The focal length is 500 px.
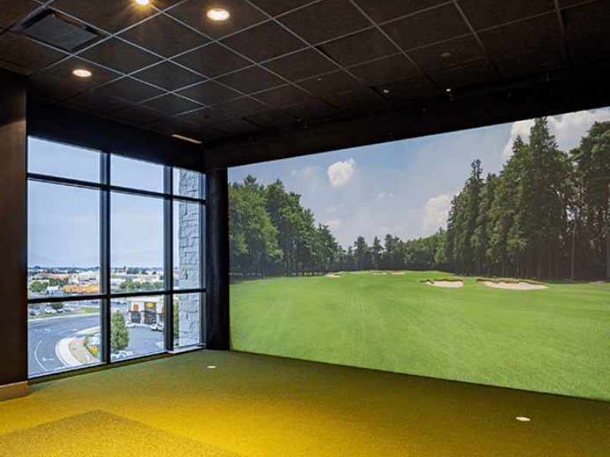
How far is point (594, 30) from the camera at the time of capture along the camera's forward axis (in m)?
4.36

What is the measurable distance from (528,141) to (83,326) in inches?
218

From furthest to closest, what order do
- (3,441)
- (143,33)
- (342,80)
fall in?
(342,80) > (143,33) > (3,441)

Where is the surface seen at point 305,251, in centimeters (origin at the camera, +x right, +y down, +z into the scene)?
(-3, 36, 748)

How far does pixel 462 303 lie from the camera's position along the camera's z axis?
19.8 ft

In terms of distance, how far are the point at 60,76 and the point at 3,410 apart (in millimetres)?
3204

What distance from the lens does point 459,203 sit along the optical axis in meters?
6.13

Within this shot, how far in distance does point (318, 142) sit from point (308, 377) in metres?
3.00

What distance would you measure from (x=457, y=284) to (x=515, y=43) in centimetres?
272

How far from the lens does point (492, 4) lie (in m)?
3.85

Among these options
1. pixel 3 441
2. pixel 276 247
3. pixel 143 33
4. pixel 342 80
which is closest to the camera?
pixel 3 441

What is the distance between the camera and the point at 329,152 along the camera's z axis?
703cm

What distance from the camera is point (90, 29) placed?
3856mm

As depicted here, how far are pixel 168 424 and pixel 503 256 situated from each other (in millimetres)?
4035

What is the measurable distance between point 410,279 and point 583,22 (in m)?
3.26

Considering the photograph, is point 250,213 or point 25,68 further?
point 250,213

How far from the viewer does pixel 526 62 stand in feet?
16.3

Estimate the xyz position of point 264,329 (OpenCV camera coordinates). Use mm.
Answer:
(-628, 1541, 7427)

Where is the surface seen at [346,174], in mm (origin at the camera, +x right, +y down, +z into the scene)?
(537, -728, 7085)

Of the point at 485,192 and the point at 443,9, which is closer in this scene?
the point at 443,9

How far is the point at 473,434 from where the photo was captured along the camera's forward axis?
3902 millimetres

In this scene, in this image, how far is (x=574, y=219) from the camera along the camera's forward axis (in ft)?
17.8
